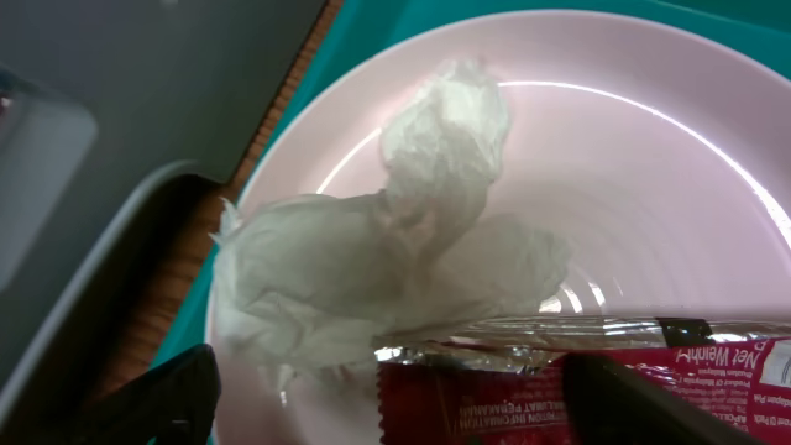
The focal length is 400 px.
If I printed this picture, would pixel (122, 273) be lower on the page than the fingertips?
No.
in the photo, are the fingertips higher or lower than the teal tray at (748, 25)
In the photo, the fingertips appear lower than the teal tray at (748, 25).
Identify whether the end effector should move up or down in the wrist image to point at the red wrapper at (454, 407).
Down, toward the red wrapper at (454, 407).
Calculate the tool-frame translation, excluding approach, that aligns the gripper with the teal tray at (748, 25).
Move 4.7 in to the right and 3.0 in up.
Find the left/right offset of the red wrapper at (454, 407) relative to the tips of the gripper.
Something like 0.6 in to the right.
